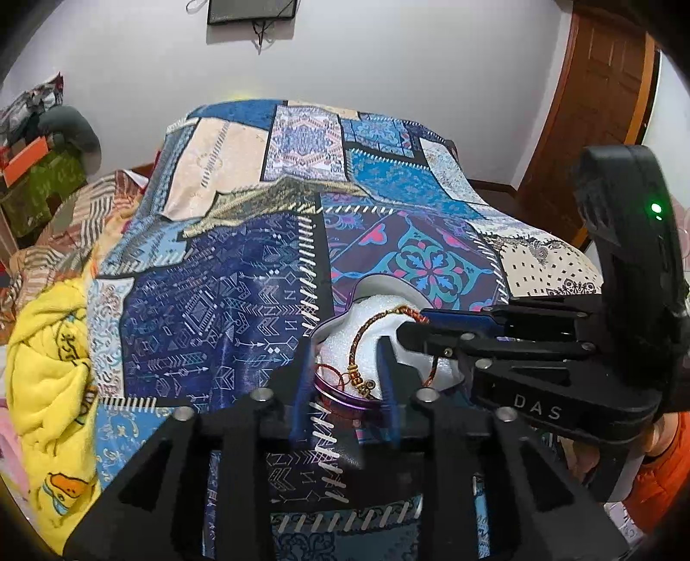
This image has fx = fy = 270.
quick q: the point at <407, 496> farther from cam than the point at <227, 345>? Yes or no?
Answer: no
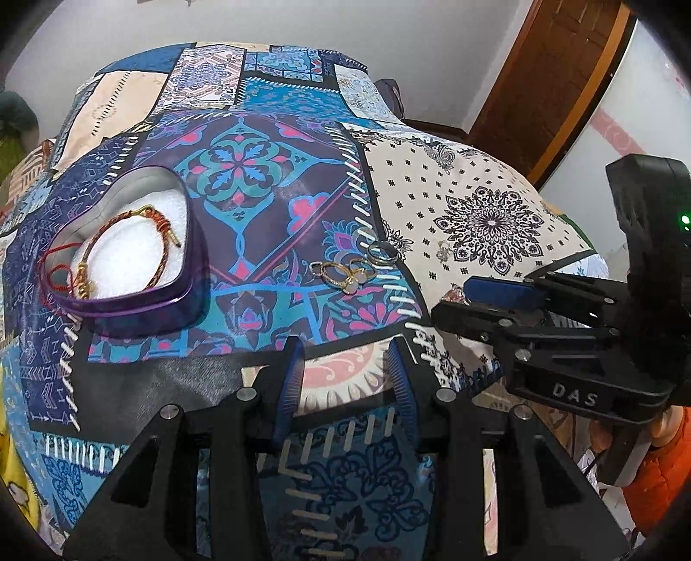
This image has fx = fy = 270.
quick q: the point at <169, 119> farther from cam than the point at <182, 290>? Yes or no?
Answer: yes
